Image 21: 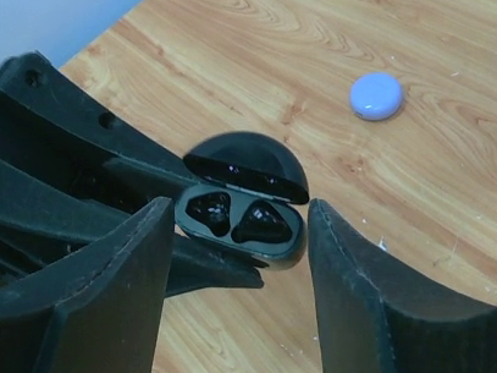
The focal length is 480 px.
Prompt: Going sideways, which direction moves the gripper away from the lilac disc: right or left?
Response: left

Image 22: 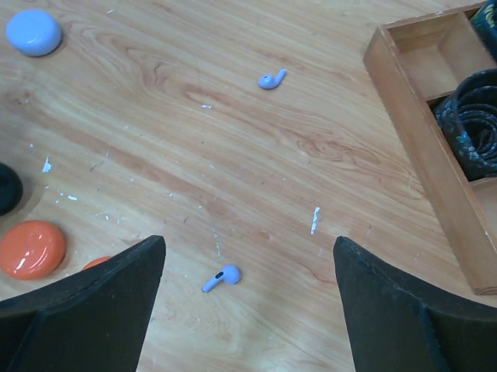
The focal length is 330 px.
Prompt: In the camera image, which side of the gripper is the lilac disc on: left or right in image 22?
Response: left

